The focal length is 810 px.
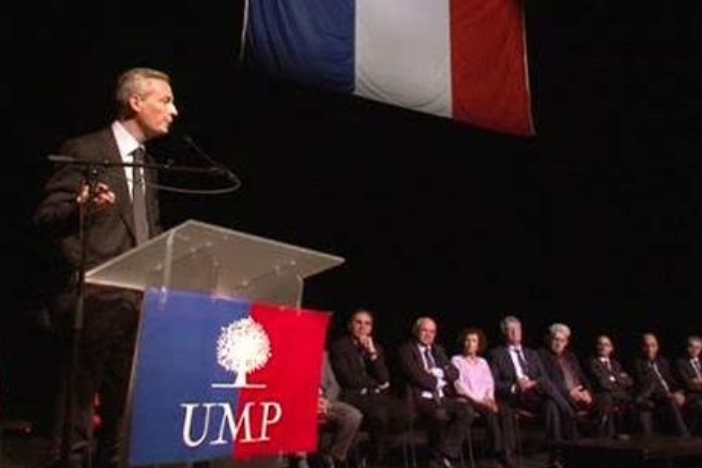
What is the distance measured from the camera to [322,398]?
487cm

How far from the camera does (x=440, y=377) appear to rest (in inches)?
229

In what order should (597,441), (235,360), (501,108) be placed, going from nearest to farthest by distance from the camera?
1. (235,360)
2. (597,441)
3. (501,108)

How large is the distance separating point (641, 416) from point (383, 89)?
11.9 feet

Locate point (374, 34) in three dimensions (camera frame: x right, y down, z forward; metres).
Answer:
(0.15, -1.30, 5.22)

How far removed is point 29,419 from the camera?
4.20 m

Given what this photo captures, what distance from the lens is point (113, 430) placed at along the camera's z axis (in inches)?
84.1

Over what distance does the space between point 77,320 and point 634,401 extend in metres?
5.79

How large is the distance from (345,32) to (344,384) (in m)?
2.30

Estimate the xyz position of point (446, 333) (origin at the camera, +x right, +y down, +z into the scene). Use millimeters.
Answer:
(858, 891, 7295)

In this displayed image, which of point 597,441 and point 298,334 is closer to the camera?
point 298,334

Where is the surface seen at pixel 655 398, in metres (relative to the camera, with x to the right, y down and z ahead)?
(2.62, 1.42, 6.97)

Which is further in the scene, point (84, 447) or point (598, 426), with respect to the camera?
point (598, 426)

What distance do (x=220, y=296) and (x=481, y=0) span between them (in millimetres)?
4532

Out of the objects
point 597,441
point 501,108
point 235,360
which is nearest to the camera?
point 235,360

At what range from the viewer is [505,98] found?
593 centimetres

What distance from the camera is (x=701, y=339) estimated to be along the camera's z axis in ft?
26.3

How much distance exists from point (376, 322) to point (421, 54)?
2.46 metres

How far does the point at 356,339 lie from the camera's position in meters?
5.55

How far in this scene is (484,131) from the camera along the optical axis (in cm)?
748

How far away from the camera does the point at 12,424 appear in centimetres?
367

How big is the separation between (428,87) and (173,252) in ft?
12.7

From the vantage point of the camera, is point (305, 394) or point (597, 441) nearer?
point (305, 394)
